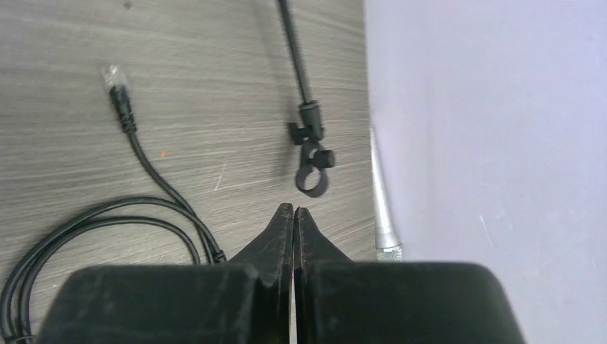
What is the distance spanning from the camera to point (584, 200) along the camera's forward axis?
0.310 meters

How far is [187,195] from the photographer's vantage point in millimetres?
262

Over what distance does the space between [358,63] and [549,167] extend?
0.827 feet

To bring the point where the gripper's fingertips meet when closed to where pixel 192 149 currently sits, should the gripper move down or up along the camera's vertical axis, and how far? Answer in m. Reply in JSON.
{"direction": "up", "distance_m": 0.041}

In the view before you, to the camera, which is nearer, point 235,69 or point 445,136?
point 235,69

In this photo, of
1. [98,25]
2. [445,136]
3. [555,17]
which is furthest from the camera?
[445,136]

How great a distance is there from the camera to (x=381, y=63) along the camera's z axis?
447 mm

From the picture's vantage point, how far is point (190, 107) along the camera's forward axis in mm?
261

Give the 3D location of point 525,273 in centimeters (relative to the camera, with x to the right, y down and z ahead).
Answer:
(26.3, 11.4, 35.7)

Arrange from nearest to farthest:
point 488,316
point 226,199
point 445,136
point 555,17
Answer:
point 488,316, point 226,199, point 555,17, point 445,136

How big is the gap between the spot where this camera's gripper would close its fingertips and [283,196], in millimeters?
185

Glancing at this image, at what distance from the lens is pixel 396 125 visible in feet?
1.477

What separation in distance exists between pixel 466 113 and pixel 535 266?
7.62 inches

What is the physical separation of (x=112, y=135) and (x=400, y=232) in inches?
15.61

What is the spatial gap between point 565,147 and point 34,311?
0.473 meters

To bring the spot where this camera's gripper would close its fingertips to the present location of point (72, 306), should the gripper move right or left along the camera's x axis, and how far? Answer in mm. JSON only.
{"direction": "left", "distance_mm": 20}

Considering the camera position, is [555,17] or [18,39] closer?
[18,39]

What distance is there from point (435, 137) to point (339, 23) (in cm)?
19.4

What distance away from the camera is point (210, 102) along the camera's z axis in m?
0.273

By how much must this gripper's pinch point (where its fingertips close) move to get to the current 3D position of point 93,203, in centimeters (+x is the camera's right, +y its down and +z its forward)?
(-14.2, 0.2, 6.6)

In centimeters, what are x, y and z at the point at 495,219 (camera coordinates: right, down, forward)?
(23.7, 5.3, 37.2)

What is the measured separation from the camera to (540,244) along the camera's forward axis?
1.124ft

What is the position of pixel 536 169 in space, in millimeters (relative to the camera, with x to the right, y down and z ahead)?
(259, -7, 336)

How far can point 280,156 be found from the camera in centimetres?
32.9

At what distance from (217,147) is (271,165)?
0.209 feet

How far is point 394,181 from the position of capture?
0.466 meters

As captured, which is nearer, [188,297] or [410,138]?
[188,297]
